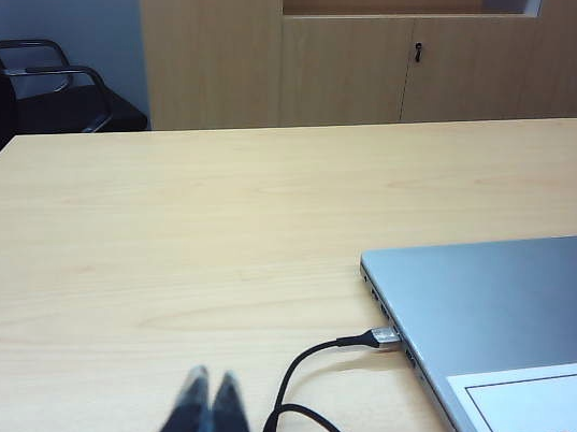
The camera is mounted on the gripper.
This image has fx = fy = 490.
Relative to the hand, does the silver laptop at [492, 316] fall on the left or right?
right
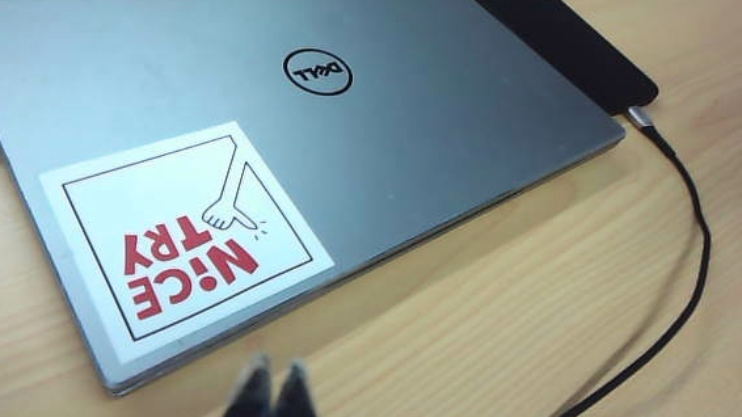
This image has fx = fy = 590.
Relative to the hand, does the red-and-white sticker at [185, 234] fall on the left or right?
left
